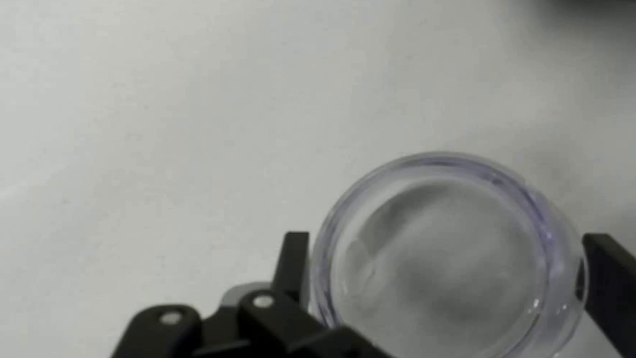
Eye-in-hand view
### Now find how far the spot at (629, 268) is from the lid at pixel (440, 271).
2.9 inches

### For this image, is the camera closer to the spot at (199, 98) or not, when compared with the spot at (629, 268)? (Y/N)
N

### Work out how far the lid at pixel (440, 271) is from the camera's viewpoint.
7.7 inches

### Is it more than 20 inches from the camera to the spot at (240, 213)? (Y/N)
N

